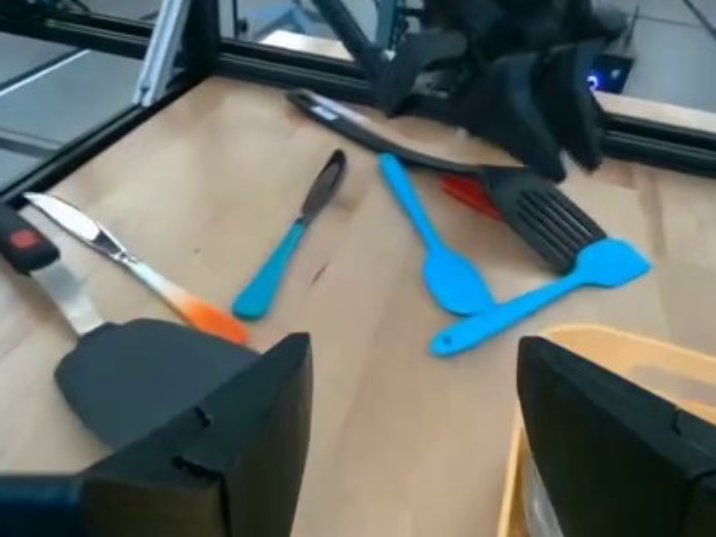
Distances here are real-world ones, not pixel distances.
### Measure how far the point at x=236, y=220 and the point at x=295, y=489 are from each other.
14.0 inches

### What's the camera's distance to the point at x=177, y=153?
19.8 inches

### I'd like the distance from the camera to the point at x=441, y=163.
19.8 inches

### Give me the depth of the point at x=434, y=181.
19.7 inches

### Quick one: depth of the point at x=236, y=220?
16.9 inches

